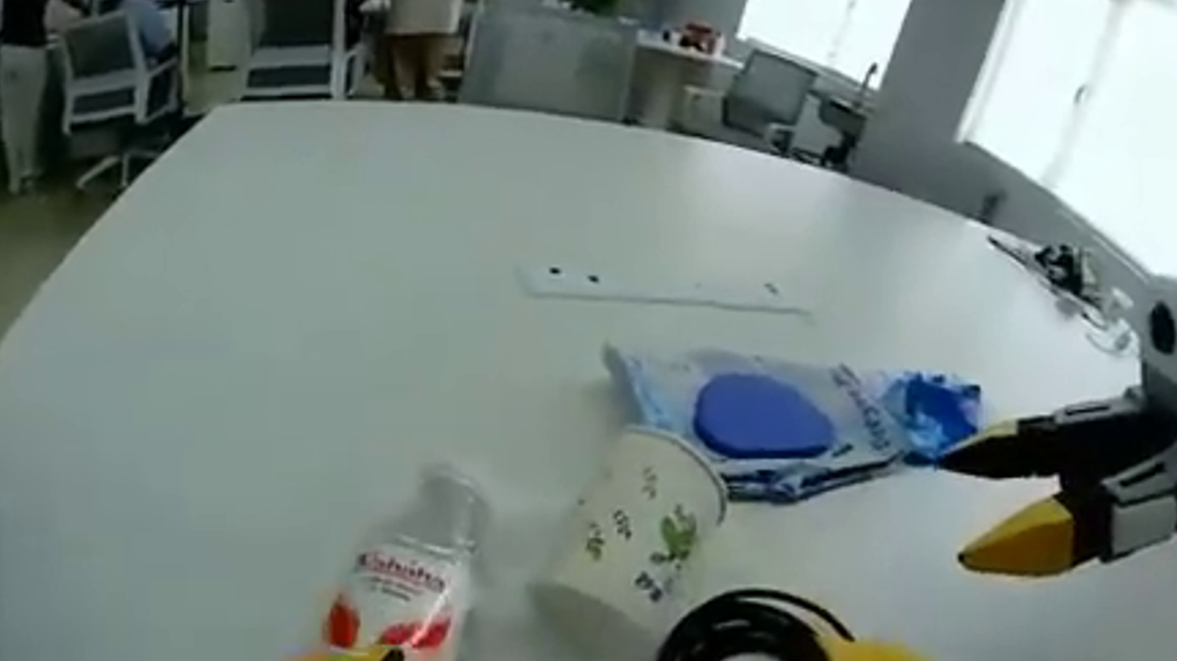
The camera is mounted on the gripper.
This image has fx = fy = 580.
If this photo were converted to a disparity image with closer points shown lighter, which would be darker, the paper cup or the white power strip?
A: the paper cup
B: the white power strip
B
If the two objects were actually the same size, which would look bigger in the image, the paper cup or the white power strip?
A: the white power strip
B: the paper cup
B
